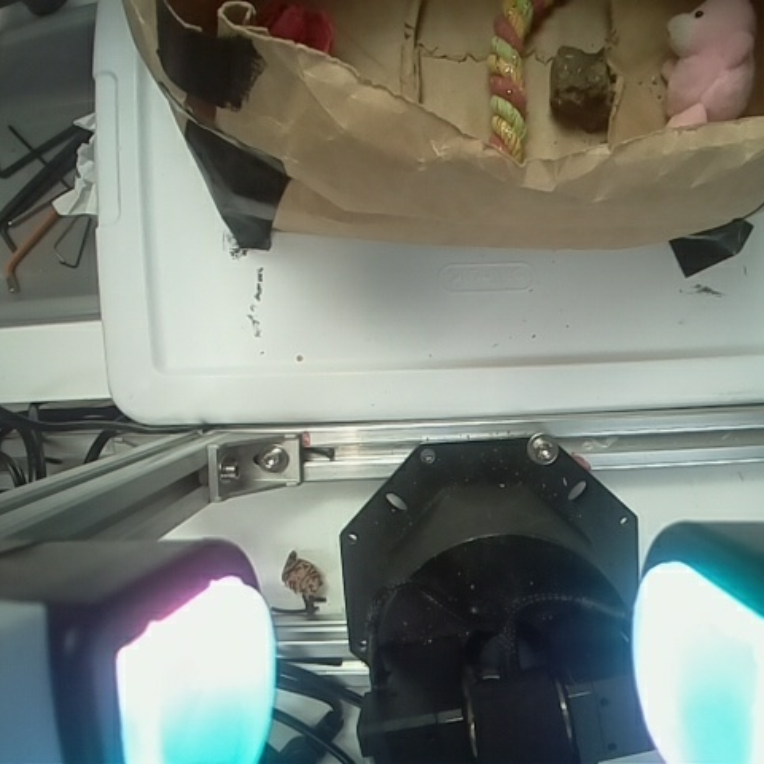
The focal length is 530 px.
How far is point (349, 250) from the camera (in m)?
0.291
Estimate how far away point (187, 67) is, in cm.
15.4
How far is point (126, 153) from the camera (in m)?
0.288
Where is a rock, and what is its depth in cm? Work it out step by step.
Pixel: (583, 85)
Opposite edges: (579, 129), (583, 51)
Apparent size = √((583 − 579)² + (129 − 51)²) = 78 px
True size ≈ 3.8 cm
Depth = focal length × true size / apparent size = 530 × 3.8 / 78 = 25.8 cm
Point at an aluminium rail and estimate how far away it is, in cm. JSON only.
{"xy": [374, 452], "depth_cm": 30.0}
